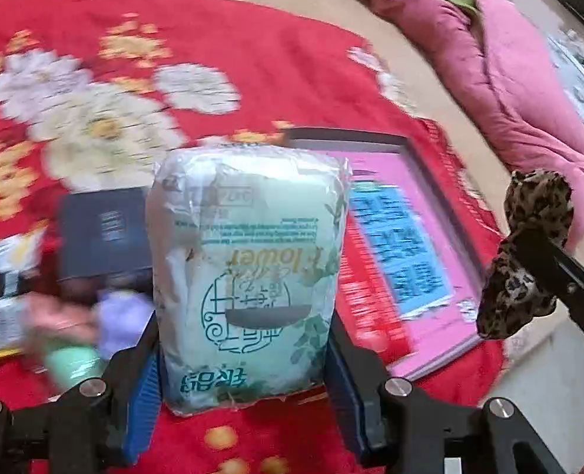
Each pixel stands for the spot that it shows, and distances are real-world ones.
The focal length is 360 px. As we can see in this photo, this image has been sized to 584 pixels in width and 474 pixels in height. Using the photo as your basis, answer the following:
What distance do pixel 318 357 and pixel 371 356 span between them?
1.6 cm

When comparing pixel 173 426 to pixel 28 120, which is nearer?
pixel 173 426

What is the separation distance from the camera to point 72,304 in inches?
8.36

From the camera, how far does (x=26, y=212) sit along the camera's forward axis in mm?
256

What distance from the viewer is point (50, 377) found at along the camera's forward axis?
0.194 metres

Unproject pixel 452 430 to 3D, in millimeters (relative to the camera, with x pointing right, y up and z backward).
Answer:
(37, -43, -68)

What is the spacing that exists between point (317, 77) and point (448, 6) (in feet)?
2.213

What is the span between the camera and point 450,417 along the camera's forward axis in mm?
71

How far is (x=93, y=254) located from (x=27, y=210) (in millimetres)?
115

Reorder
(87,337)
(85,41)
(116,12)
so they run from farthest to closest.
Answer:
(116,12), (85,41), (87,337)

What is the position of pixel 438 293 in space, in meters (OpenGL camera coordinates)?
(0.179, -0.069, -0.412)

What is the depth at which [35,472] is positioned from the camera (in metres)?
0.160

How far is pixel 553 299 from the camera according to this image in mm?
145

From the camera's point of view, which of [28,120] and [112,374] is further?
[28,120]

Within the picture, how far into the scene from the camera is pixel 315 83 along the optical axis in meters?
0.542

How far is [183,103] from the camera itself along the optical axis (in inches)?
15.95

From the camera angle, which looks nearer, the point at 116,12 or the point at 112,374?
the point at 112,374

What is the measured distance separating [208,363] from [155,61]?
463 mm

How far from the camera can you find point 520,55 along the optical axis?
81.4cm

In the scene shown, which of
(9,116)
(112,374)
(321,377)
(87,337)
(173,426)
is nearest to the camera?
(112,374)

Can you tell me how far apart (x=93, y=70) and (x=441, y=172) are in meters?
0.539

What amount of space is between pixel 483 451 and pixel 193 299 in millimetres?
78

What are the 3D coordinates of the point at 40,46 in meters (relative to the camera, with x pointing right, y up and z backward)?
(-0.337, 0.263, -0.355)
